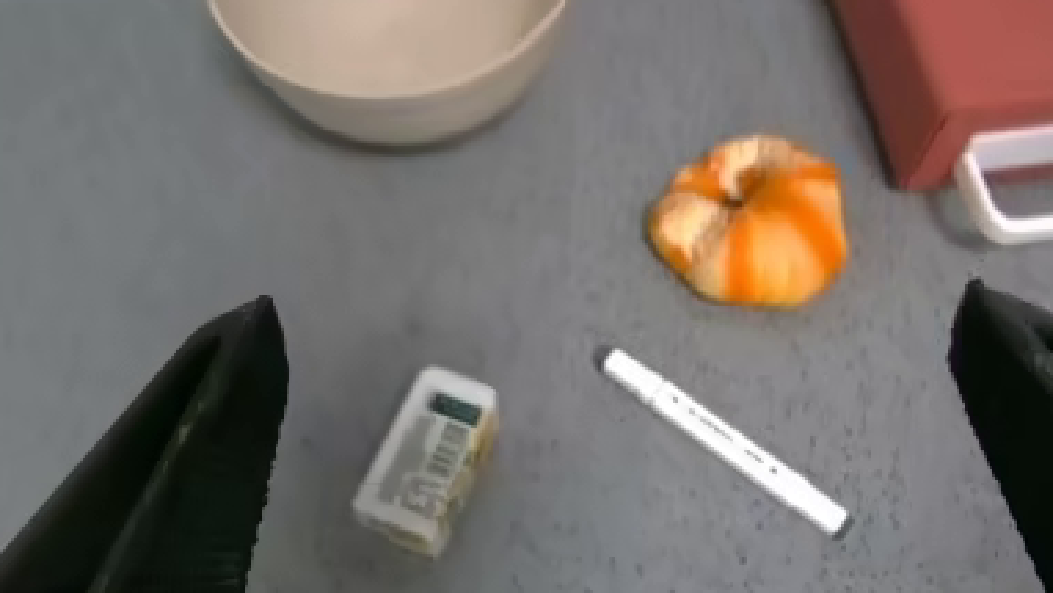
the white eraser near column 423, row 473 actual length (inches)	3.2
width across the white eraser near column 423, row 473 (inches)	1.8
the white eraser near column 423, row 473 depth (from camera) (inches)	16.2
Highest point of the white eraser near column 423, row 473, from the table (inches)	1.7
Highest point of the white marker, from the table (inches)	0.6
